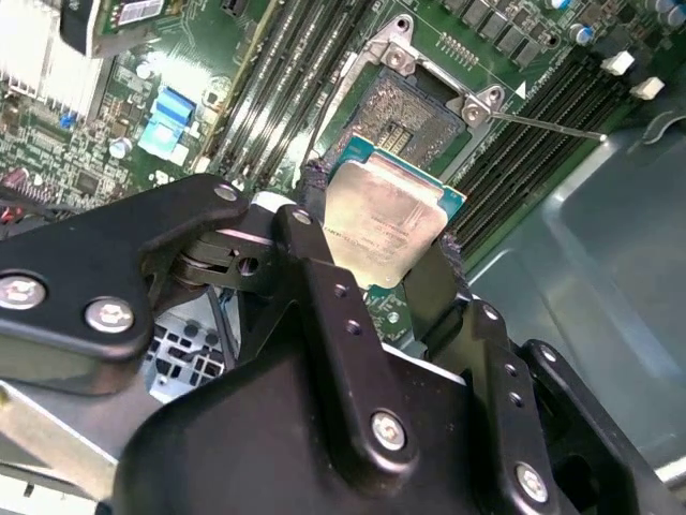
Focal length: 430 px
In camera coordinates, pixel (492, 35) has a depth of 0.19m.
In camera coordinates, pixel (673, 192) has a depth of 0.17m.
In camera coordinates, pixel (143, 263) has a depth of 0.08m.
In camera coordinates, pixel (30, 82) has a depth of 0.20m.
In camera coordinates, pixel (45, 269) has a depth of 0.06m.
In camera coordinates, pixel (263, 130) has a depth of 0.22m.
